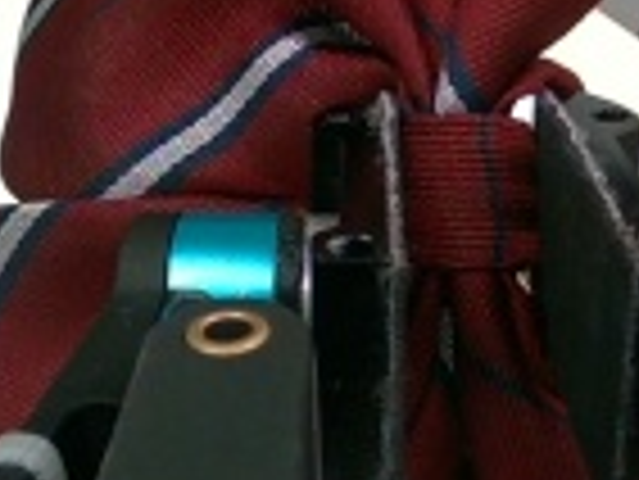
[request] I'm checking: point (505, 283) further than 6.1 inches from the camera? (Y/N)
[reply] N.
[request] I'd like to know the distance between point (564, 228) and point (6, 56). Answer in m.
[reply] 0.426 metres.
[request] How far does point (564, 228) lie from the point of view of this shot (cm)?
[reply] 9.5 centimetres.
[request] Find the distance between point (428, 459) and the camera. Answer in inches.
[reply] 4.2 inches.
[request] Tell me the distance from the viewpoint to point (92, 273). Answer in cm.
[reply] 10.7 centimetres.
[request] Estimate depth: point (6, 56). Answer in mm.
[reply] 474 millimetres.
